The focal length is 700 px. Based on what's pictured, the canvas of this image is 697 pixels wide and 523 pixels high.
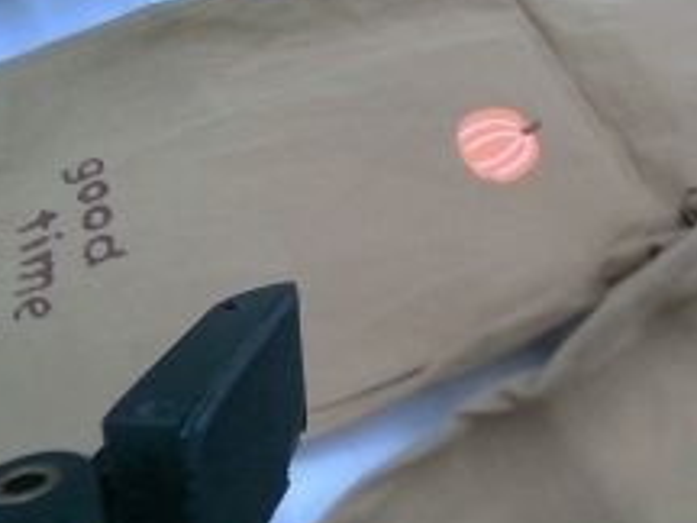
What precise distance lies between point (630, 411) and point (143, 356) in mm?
124

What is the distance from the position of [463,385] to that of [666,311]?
0.053 m

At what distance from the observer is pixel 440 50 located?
23.9cm

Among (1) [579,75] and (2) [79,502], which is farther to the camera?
(1) [579,75]

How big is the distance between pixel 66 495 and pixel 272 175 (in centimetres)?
16.0

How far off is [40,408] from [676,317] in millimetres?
160

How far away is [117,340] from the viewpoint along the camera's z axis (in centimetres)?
19.7

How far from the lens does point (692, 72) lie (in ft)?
0.703

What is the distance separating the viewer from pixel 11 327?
20.6 cm

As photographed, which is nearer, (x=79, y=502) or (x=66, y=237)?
(x=79, y=502)

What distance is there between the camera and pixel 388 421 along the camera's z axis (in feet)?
0.561

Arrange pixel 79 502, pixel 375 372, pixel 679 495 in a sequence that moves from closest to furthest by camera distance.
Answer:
pixel 79 502 < pixel 679 495 < pixel 375 372

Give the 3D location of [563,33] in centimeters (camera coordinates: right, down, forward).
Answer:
(7.3, -7.7, 23.1)

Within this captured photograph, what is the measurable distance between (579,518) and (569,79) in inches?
5.55

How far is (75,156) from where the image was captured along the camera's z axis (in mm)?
241

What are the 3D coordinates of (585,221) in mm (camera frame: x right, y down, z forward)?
(66, -11, 187)

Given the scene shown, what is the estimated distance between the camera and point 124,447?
70mm

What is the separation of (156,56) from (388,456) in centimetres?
16.8

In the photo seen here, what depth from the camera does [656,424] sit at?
149 mm

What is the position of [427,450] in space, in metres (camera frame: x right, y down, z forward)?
(0.018, 0.043, 0.158)

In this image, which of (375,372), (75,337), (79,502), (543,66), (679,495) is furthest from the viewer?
(543,66)

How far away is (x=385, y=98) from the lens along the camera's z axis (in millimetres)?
231

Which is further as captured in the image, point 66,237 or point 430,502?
point 66,237
